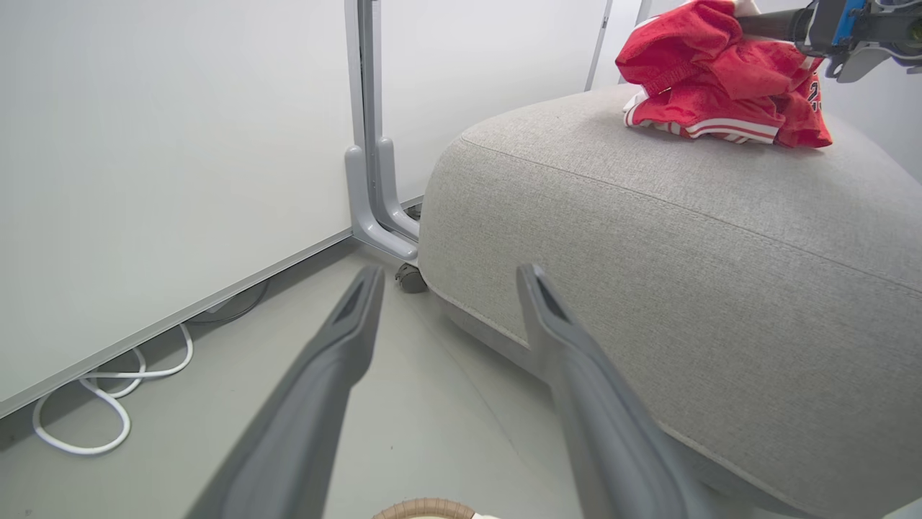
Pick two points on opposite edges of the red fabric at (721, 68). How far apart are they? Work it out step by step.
Real span ≈ 19.9 cm
Edges: (617, 59), (816, 78)
Span in the image = sqrt((816 - 617)^2 + (78 - 59)^2) = 200 px
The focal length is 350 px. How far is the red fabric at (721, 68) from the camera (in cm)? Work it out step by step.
Depth = focal length * real span / span in the image = 350 * 19.9 / 200 = 34.8 cm
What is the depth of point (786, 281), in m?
0.258
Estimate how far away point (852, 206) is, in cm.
27.5
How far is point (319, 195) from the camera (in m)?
0.630
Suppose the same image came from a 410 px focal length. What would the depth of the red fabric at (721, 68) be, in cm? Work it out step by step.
Depth = focal length * real span / span in the image = 410 * 19.9 / 200 = 40.8 cm
